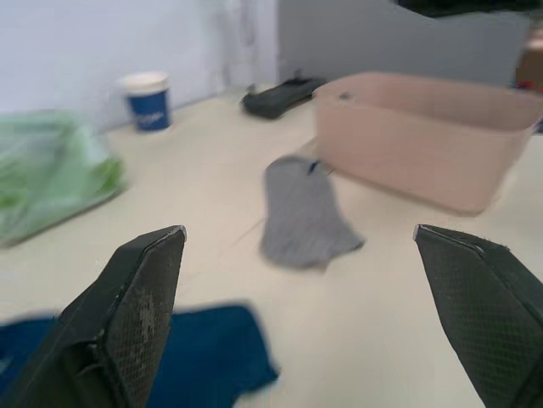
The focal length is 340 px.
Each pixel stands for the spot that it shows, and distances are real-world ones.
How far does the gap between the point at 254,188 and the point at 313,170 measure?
0.08m

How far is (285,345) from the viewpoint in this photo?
0.759 feet

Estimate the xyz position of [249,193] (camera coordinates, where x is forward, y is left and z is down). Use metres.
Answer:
(0.405, 0.023, -0.011)

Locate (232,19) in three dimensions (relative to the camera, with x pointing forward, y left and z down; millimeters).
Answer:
(681, 72, -369)

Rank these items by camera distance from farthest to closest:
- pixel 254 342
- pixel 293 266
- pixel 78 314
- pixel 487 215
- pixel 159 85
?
pixel 159 85 > pixel 487 215 > pixel 293 266 > pixel 254 342 > pixel 78 314

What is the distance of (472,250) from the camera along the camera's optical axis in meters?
0.07

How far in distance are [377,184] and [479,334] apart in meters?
0.34

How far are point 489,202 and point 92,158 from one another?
1.433 ft

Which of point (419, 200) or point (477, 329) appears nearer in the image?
point (477, 329)

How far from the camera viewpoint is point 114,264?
0.230 feet

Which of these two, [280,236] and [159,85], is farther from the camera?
[159,85]

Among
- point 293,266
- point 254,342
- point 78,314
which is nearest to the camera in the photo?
point 78,314

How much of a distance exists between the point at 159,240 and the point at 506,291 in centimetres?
7.5

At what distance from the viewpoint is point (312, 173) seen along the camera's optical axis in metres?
0.42

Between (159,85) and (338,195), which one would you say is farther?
(159,85)

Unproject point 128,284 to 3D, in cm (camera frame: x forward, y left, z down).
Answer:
(6.4, 2.7, 1.6)

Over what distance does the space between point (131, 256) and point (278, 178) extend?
13.60 inches

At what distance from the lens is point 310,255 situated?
0.966 feet

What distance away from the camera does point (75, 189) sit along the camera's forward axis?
1.215ft

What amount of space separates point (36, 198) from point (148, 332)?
345 mm

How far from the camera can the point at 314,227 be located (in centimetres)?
33.2

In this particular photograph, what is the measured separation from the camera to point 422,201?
1.217 ft

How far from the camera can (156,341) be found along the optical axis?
75mm
